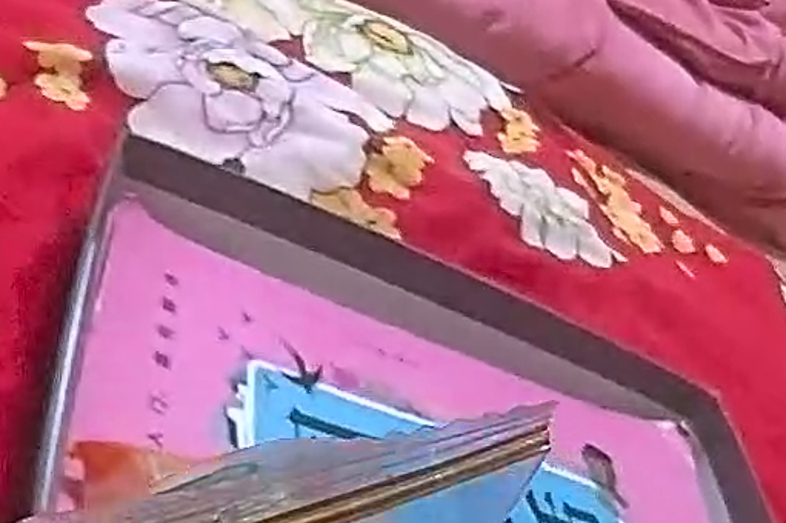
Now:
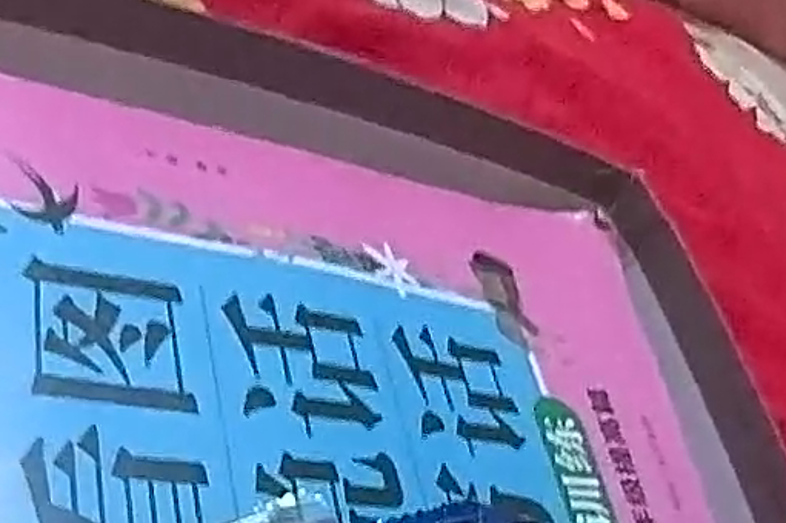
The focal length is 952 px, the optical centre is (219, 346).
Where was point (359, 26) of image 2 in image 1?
[513, 262]
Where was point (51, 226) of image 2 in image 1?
[304, 388]
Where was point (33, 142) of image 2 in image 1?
[290, 326]
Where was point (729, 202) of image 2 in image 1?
out of view
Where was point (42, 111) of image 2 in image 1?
[296, 305]
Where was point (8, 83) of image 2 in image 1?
[273, 282]
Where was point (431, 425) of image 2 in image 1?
out of view
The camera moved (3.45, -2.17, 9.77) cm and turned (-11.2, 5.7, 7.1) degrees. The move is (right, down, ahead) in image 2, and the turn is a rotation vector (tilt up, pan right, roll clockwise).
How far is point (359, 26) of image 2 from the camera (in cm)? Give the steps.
In image 1: (513, 262)
Lens distortion: too large to triangulate
Estimated depth ≈ 34.1 cm
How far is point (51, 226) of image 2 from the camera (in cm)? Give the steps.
In image 1: (304, 388)
Lens distortion: small
Without the rotation = (304, 388) rotated by (11.2, -5.7, -7.1) degrees = (202, 196)
Shift in x = 202 − 51 = 151 px
Pixels from centre = 202 − 219 = -17 px
Depth = (focal length × move right − pixels from centre × move ahead) ÷ shift = (952 × 3.45 − (-17) × 9.77) ÷ 151 = (3284.4 − (-166.09)) ÷ 151 = 3450.49 ÷ 151 = 22.9 cm
